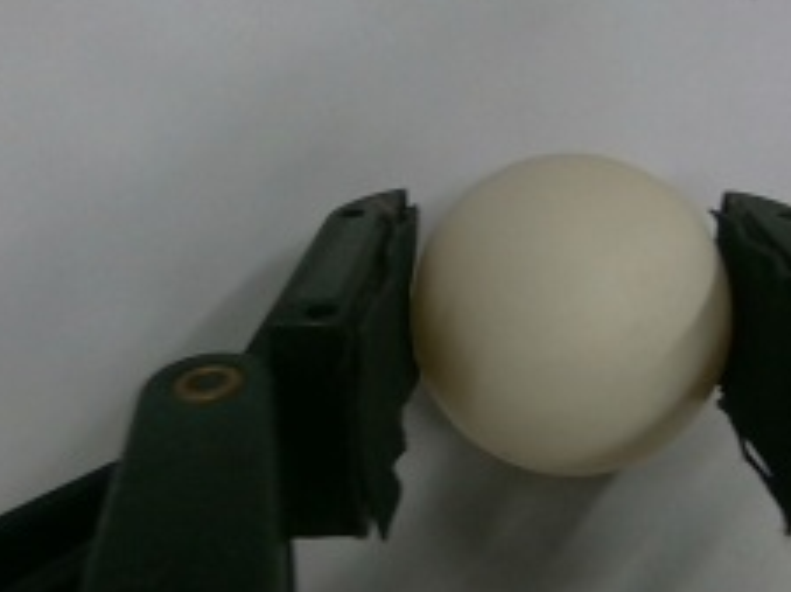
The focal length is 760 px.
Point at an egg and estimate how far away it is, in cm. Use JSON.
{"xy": [572, 288], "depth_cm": 7.3}
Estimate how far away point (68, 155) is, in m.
0.12
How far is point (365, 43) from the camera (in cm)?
13.0
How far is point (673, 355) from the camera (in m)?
0.08
